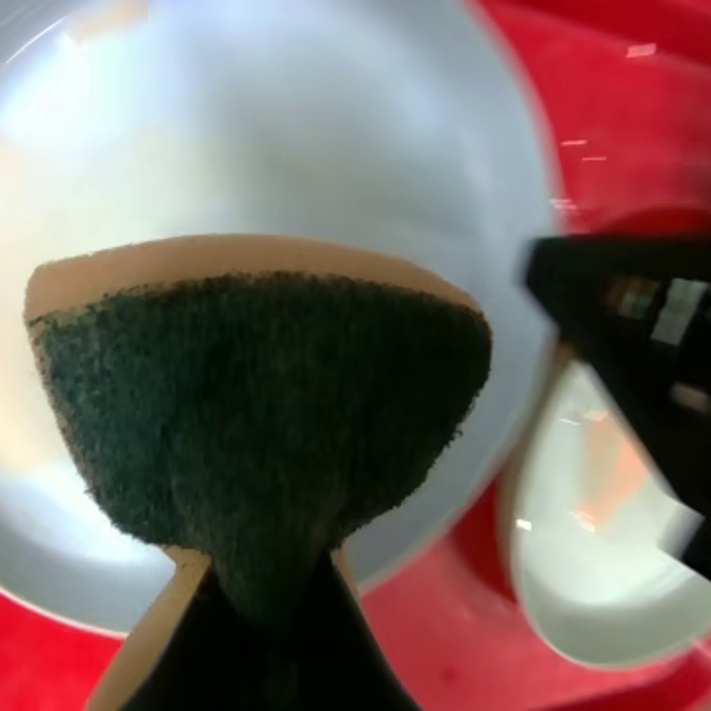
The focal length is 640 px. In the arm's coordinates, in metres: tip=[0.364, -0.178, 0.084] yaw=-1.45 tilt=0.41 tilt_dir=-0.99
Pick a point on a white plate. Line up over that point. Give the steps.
White plate: pixel (87, 129)
Going straight down, the gripper lands at: (152, 393)
Offset right in the picture ≈ -0.013 m
Offset up in the picture ≈ 0.069 m
Picture right, in the arm's axes = (cos(yaw), sin(yaw)) = (cos(-1.45), sin(-1.45)) = (0.121, -0.993)
Picture up, in the arm's axes = (-sin(yaw), cos(yaw)) = (0.993, 0.121)
Move = offset right × picture right + offset up × picture up = -0.013 × (0.121, -0.993) + 0.069 × (0.993, 0.121) = (0.067, 0.021) m
Target = tip + move = (0.364, -0.178) + (0.067, 0.021) = (0.431, -0.157) m
Length of the move = √(0.067² + 0.021²) = 0.070 m
Lined up before the move (within 0.02 m)? 0.070 ≥ 0.02, so no
